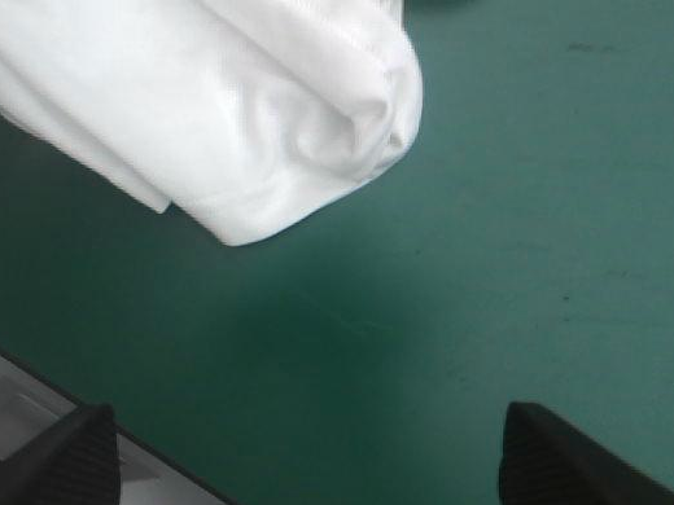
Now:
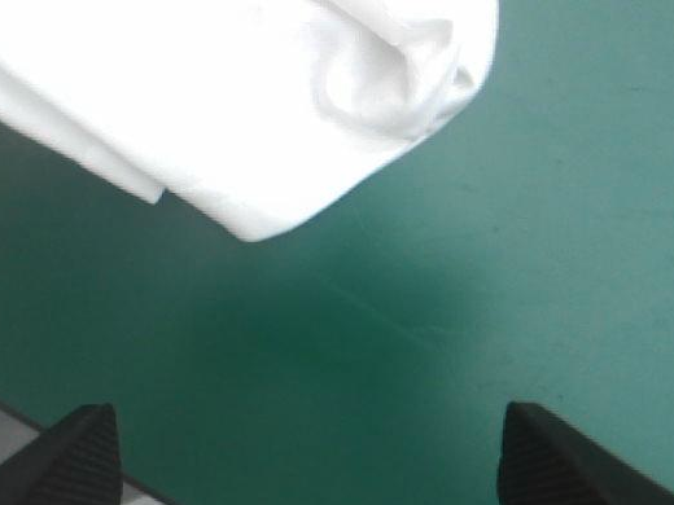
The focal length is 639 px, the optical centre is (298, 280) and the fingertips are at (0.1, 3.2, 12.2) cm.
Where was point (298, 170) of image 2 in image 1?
[272, 196]
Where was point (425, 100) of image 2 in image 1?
[367, 154]
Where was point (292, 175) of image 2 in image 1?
[267, 199]
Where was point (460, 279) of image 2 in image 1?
[391, 287]
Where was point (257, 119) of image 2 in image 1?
[244, 158]
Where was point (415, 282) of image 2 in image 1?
[357, 288]
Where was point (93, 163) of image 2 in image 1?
[121, 181]
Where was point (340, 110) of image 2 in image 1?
[306, 158]
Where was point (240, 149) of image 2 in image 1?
[229, 177]
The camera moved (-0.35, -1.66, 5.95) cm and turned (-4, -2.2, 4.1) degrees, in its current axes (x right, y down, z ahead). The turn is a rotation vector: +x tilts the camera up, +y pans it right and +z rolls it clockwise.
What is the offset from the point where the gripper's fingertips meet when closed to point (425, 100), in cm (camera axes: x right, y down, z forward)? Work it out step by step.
Match in image 1: (367, 154)
Lens distortion: small
Corrected for the turn = (367, 154) rotated by (4, 2.2, -4.1) degrees = (382, 101)
Shift in x = 382 - 425 = -43 px
Pixels from centre = 382 - 298 = 84 px
Depth = (focal length × move right - pixels from centre × move ahead) / shift = (639 × (-0.35) - 84 × 5.95) / (-43) = (-223.65 - 499.8) / (-43) = -723.45 / (-43) = 16.8 cm
Right of the camera = (x - centre x) × depth / focal length = (425 - 298) × 16.8 / 639 = 3.3 cm
Down from the camera = (y - centre y) × depth / focal length = (100 - 280) × 16.8 / 639 = -4.7 cm
Offset = (right, down, depth) - fingertips = (3.3, -4.7, 16.8) - (0.1, 3.2, 12.2) = (3.2, -7.9, 4.6) cm
Is that point where the fingertips would close? no
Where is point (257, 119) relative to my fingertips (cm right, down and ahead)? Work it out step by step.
Match in image 1: (244, 158)
Lens distortion: small
Corrected for the turn = (244, 158) rotated by (4, 2.2, -4.1) degrees = (258, 115)
Shift in y = 115 - 119 = -4 px, too small to triangulate
Estimated depth ≈ 17.1 cm
Right of the camera = (x - centre x) × depth / focal length = (257 - 298) × 17.1 / 639 = -1.1 cm
Down from the camera = (y - centre y) × depth / focal length = (119 - 280) × 17.1 / 639 = -4.3 cm
Offset = (right, down, depth) - fingertips = (-1.1, -4.3, 17.1) - (0.1, 3.2, 12.2) = (-1.2, -7.5, 4.9) cm
Is that point where the fingertips would close? no
